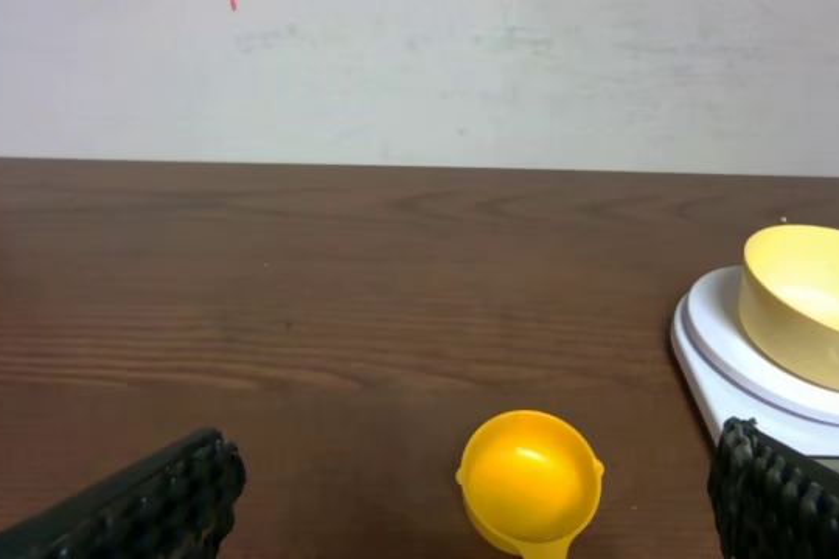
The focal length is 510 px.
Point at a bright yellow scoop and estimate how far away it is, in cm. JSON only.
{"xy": [529, 475], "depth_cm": 25.5}
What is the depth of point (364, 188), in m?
0.538
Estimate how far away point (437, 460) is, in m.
0.268
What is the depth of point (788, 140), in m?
0.611
